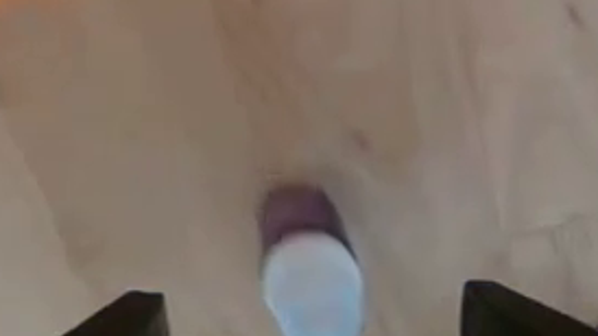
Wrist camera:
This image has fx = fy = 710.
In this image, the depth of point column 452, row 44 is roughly 15.1 centimetres.
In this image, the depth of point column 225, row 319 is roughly 16.5 centimetres.
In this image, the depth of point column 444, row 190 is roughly 16.1 centimetres.
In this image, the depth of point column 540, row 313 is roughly 9.4 centimetres.
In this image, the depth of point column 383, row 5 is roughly 14.6 centimetres.
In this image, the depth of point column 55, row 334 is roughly 16.1 centimetres.
